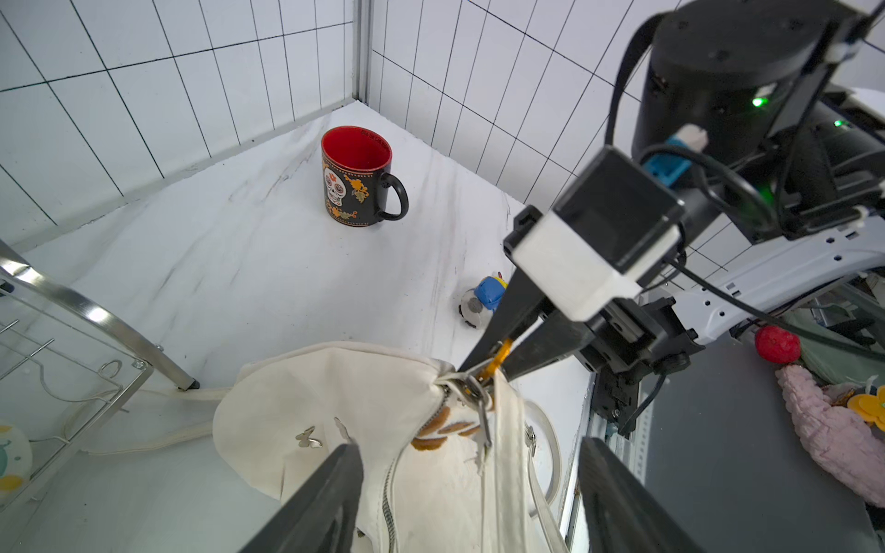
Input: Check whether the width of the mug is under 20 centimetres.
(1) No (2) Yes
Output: 2
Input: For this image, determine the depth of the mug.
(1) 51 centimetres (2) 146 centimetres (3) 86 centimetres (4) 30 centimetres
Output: 1
